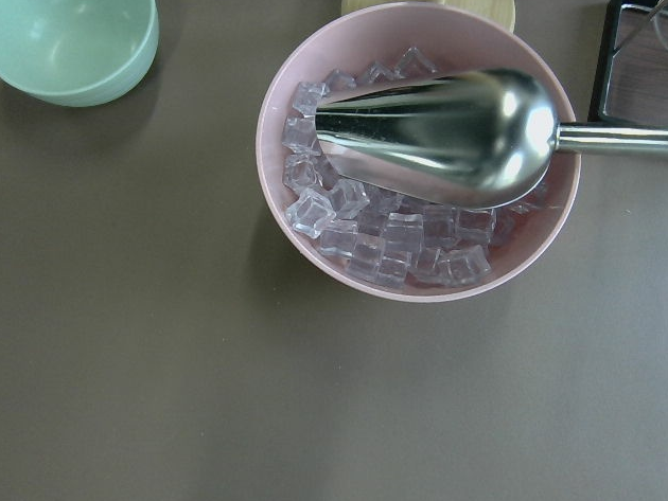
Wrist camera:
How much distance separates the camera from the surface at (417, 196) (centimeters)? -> The surface at (417, 196) sits about 32.1 centimeters away.
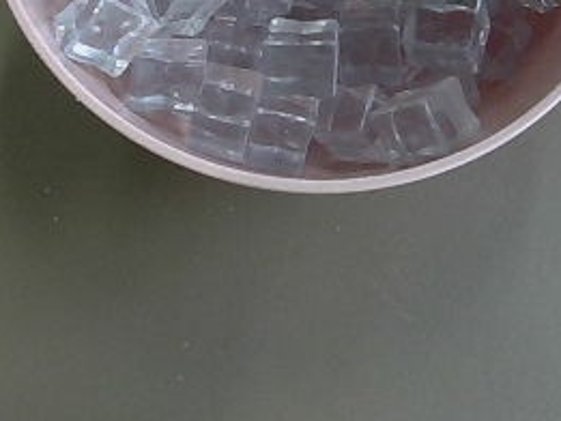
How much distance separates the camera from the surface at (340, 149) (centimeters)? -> The surface at (340, 149) sits about 32.1 centimeters away.
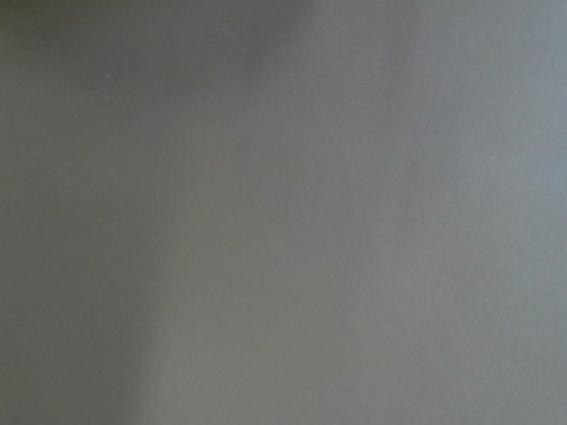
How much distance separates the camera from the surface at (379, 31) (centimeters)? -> The surface at (379, 31) sits about 32.2 centimeters away.
